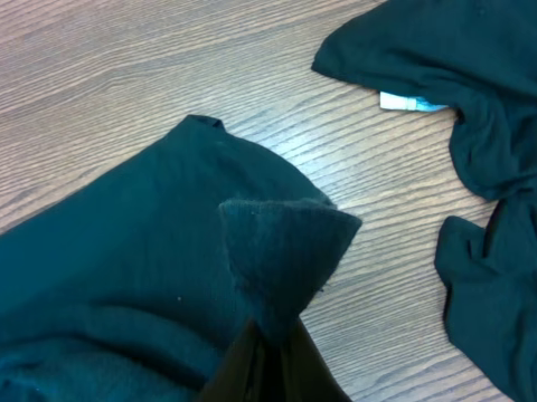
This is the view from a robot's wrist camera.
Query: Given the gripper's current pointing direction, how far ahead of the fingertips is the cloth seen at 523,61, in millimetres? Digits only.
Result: 290
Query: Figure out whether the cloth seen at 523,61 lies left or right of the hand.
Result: right
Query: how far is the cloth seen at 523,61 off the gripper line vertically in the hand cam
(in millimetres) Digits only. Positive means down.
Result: -49
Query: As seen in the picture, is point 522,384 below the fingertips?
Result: yes
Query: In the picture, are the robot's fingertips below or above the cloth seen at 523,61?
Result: below
